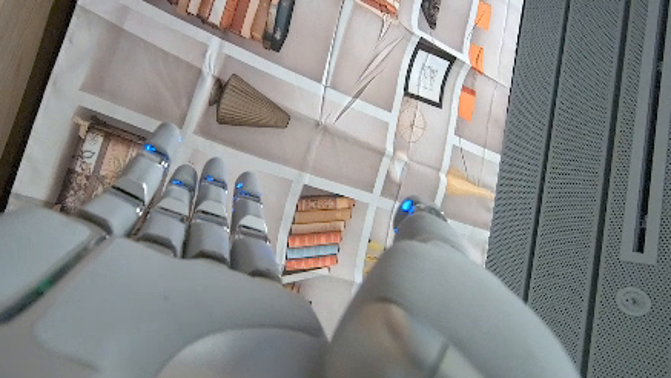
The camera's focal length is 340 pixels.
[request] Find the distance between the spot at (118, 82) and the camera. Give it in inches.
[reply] 17 inches
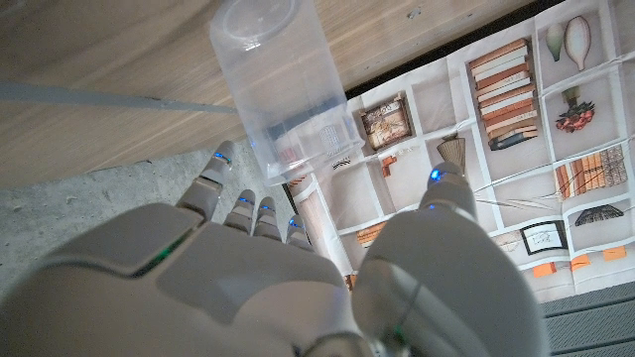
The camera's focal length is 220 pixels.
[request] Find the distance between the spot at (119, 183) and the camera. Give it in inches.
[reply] 15 inches
